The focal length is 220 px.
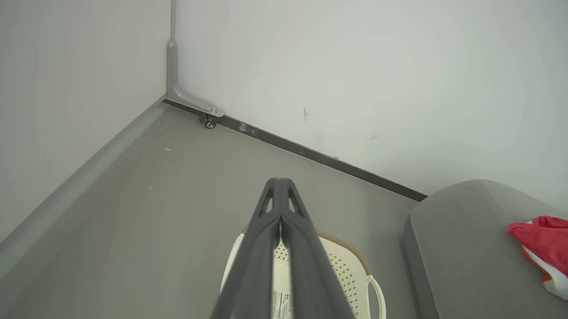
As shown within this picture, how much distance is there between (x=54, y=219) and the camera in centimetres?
44.3

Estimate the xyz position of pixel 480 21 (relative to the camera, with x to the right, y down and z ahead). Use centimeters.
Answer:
(52.5, -39.5, 53.2)

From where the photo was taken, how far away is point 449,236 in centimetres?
54.8

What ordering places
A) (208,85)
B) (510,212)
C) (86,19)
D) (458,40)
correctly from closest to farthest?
(86,19)
(510,212)
(458,40)
(208,85)

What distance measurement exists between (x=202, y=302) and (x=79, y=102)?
0.492m

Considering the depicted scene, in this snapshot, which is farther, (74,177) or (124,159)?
(124,159)

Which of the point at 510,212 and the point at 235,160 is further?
the point at 235,160

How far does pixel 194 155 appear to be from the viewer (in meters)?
0.714

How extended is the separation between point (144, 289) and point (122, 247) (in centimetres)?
11.1

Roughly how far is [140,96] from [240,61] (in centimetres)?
32.5

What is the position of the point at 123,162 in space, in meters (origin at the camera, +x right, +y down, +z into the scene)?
(-0.463, -0.018, 0.603)

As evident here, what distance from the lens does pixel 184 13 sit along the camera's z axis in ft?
2.085

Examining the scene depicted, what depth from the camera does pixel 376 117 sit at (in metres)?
0.760

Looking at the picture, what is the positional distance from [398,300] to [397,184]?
0.487 m

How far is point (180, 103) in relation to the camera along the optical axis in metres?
0.766

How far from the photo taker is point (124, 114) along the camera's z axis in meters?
0.573

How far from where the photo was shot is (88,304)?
0.379 meters

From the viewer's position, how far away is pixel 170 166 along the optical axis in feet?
2.143

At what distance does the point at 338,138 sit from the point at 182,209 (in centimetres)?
60.4

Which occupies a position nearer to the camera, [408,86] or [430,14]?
[430,14]

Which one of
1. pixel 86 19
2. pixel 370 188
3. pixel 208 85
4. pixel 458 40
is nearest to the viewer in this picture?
pixel 86 19

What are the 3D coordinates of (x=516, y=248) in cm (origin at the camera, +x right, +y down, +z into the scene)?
(48.7, 16.8, 41.7)

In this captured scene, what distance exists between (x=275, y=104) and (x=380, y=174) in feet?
1.769
